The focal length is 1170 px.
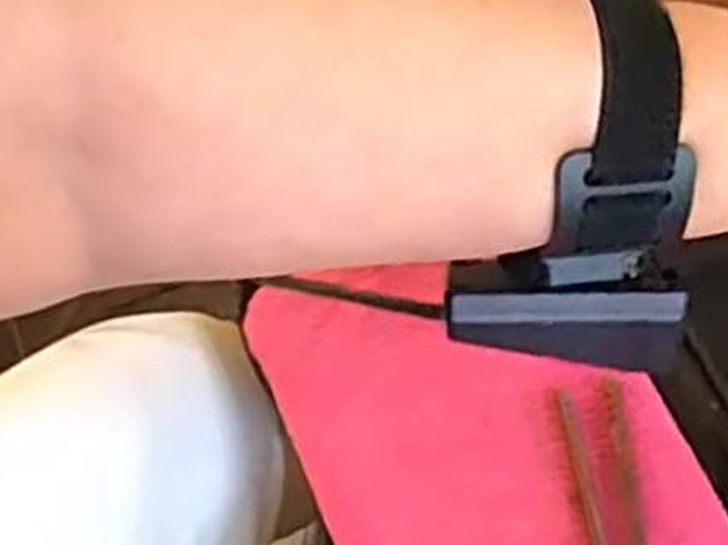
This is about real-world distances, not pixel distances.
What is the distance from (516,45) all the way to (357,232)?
2.21 inches

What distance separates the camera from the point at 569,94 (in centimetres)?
27.7

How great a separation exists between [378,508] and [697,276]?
0.171 meters

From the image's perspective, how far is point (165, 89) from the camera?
0.800 feet

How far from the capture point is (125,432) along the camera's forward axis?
532mm

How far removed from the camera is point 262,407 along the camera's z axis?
1.864 ft

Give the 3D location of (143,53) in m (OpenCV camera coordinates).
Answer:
(-0.041, -0.042, 0.240)

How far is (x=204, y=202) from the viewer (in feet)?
0.845

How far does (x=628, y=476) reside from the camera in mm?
414

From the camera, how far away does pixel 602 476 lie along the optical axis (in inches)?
16.48

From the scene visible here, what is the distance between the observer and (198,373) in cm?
55.2

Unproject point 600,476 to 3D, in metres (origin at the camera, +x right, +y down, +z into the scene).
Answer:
(0.087, 0.075, 0.419)

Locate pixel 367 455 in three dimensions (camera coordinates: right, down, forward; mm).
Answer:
(2, 70, 443)

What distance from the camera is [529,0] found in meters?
0.277
